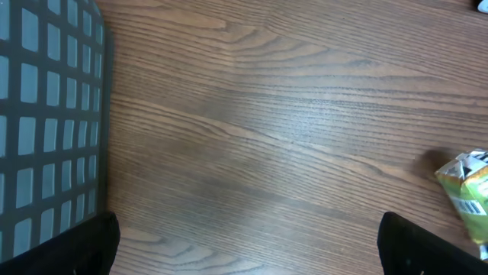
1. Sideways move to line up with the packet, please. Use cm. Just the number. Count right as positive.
+22.9
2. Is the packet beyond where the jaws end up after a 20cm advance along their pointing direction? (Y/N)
N
